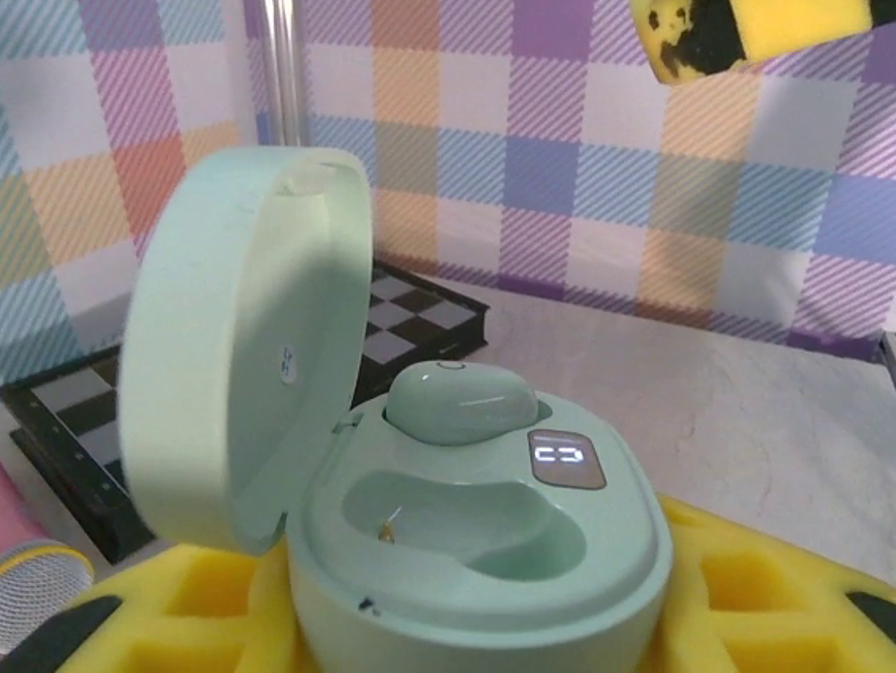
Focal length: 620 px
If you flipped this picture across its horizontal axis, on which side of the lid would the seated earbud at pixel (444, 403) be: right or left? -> right
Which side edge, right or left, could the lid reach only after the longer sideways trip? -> right
